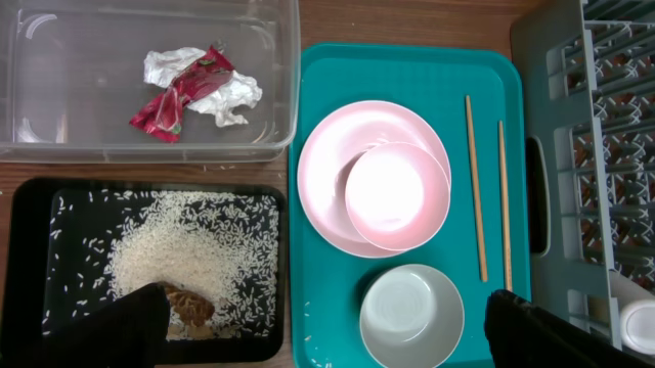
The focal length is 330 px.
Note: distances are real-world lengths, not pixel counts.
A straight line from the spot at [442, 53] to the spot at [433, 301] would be 31.1 cm long.
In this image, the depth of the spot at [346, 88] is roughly 41.6 cm.
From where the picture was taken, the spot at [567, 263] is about 38.6 cm away.
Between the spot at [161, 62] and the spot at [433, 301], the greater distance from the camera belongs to the spot at [433, 301].
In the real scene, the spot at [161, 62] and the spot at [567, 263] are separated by 50.4 cm, point to point.
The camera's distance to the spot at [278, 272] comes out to 38.9 cm.
